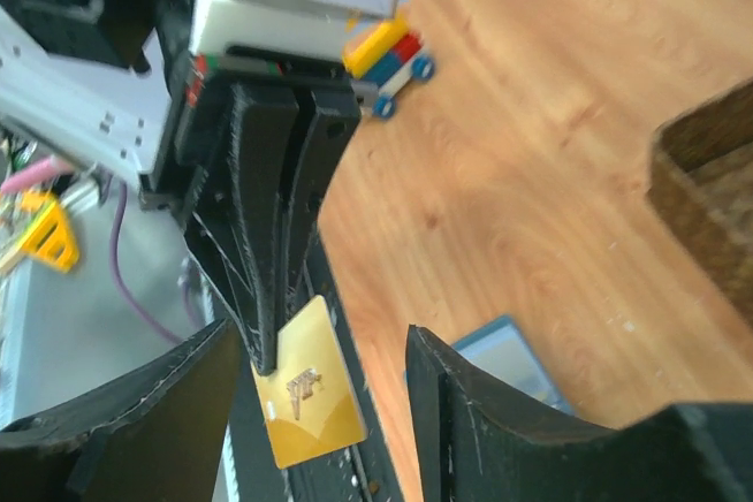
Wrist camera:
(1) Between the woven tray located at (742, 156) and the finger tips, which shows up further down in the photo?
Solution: The finger tips
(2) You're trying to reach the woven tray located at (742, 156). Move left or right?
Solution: Right
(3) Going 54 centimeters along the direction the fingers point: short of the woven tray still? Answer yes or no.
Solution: No
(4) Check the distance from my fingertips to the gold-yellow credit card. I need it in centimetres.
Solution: About 6 centimeters
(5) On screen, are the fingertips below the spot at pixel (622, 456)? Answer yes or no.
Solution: No
